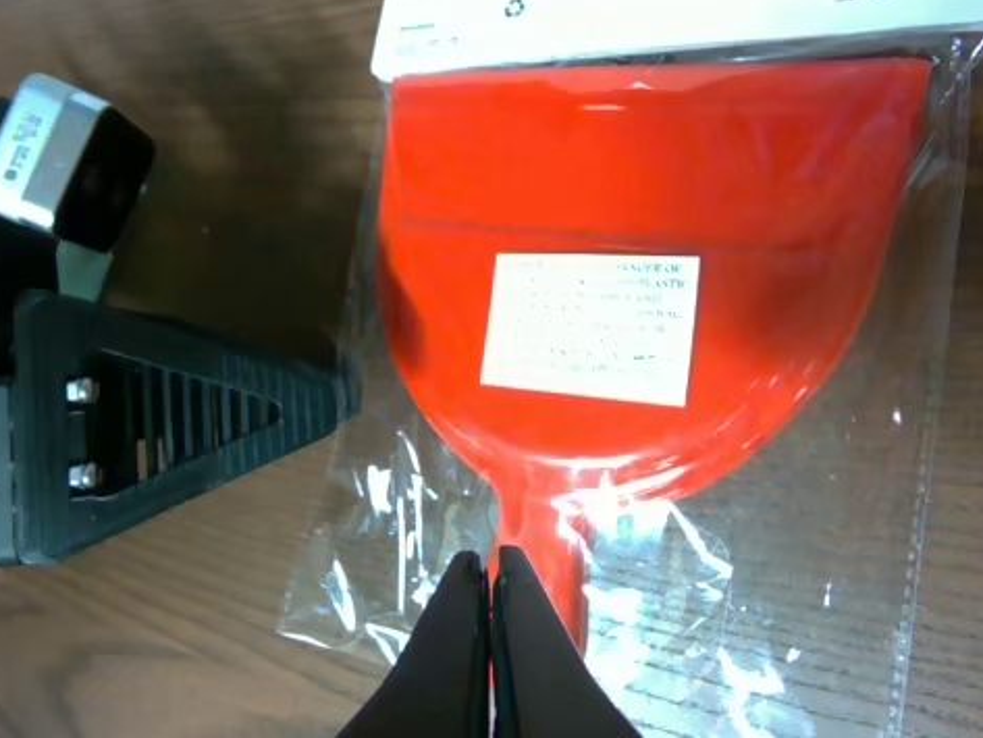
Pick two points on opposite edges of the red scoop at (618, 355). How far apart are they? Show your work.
Actual size ≈ 12.9 cm
Edges: (395, 361), (844, 349)
Size in the image = √((844 − 395)² + (361 − 349)²) = 449 px
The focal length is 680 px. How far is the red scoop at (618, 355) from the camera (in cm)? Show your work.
Distance = focal length × actual size ÷ size in the image = 680 × 12.9 ÷ 449 = 19.5 cm
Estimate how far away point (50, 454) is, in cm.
15.5
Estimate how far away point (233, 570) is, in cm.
28.0
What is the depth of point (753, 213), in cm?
17.6
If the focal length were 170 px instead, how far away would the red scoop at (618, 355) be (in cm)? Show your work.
Distance = focal length × actual size ÷ size in the image = 170 × 12.9 ÷ 449 = 4.9 cm
